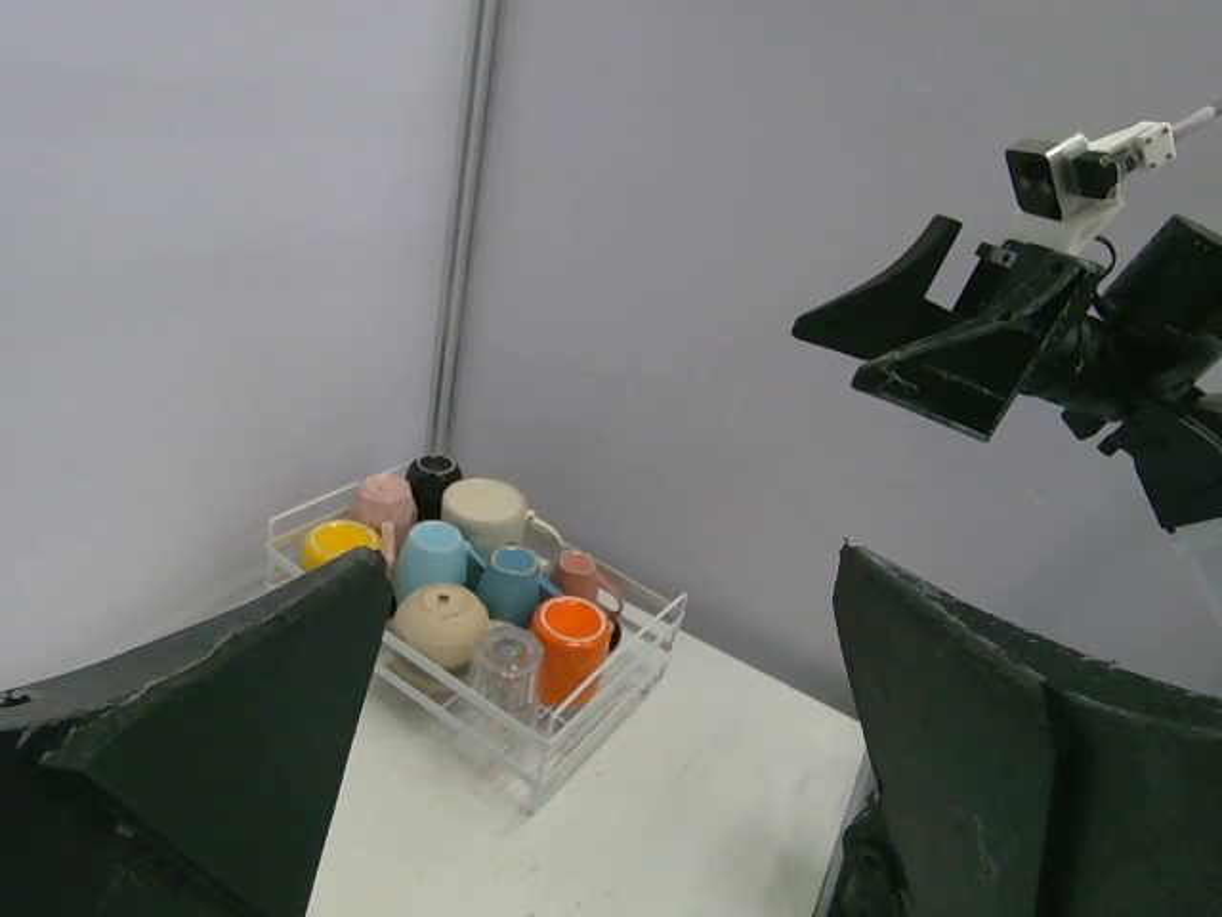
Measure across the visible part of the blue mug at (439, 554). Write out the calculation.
Real size ≈ 8.1 cm
Edges: (398, 564), (471, 547)
Size in pixels = √((471 − 398)² + (564 − 547)²) = 75 px
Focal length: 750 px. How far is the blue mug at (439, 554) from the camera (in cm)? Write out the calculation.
Distance = focal length × real size ÷ size in pixels = 750 × 8.1 ÷ 75 = 81.0 cm
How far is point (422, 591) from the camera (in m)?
0.768
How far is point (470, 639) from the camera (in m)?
0.743
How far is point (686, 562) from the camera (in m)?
1.014
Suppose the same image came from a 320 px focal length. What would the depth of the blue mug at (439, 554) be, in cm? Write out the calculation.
Distance = focal length × real size ÷ size in pixels = 320 × 8.1 ÷ 75 = 34.6 cm
